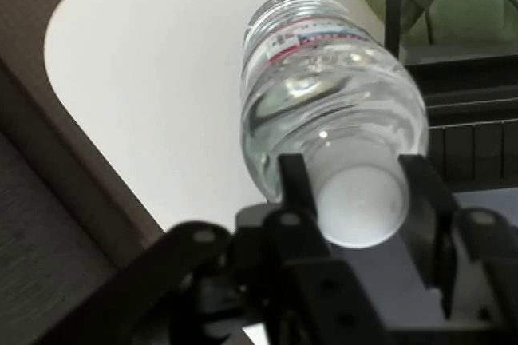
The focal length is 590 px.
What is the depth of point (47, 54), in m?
0.550
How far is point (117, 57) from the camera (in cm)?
55.2
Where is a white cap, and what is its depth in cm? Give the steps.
Location: (361, 197)
Edge pixels: (357, 165), (368, 247)
Apparent span = sqrt((368 - 357)^2 + (247 - 165)^2) = 83 px
Physical span: about 2.2 cm
Distance = focal length * physical span / apparent span = 590 * 2.2 / 83 = 15.6 cm
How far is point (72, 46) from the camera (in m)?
0.549
